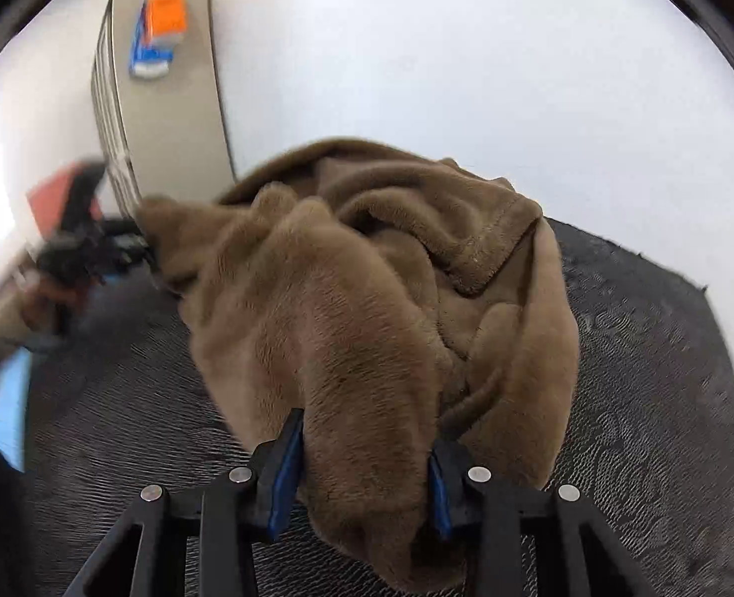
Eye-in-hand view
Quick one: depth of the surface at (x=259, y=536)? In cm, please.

5.3 cm

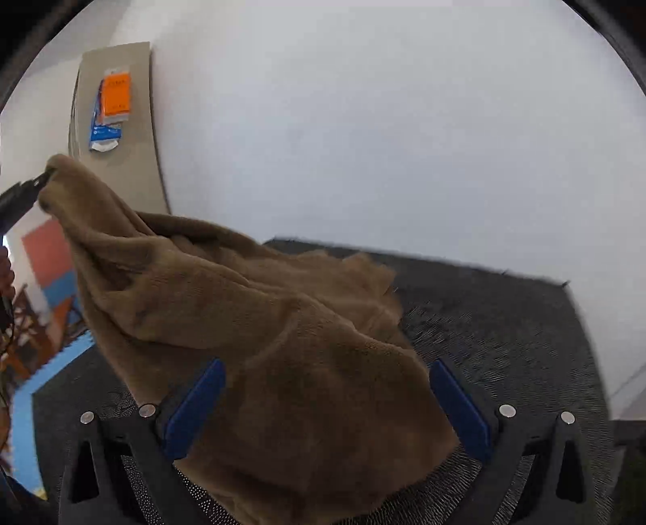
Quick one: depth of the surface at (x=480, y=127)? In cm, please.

29.7 cm

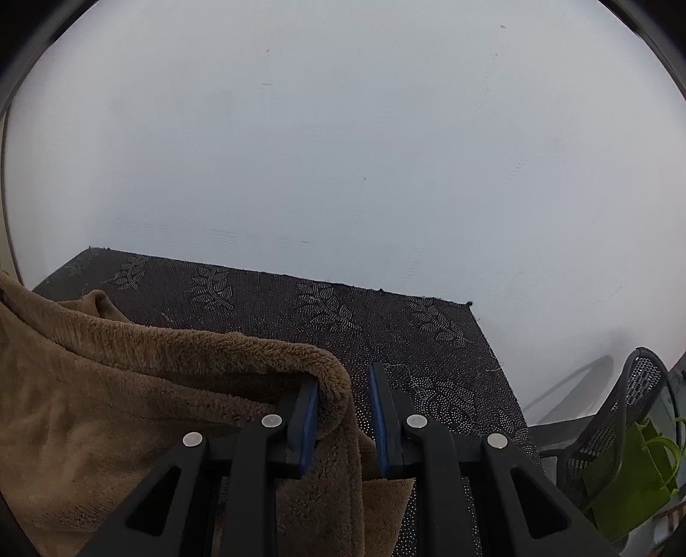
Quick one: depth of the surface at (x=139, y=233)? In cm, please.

37.0 cm

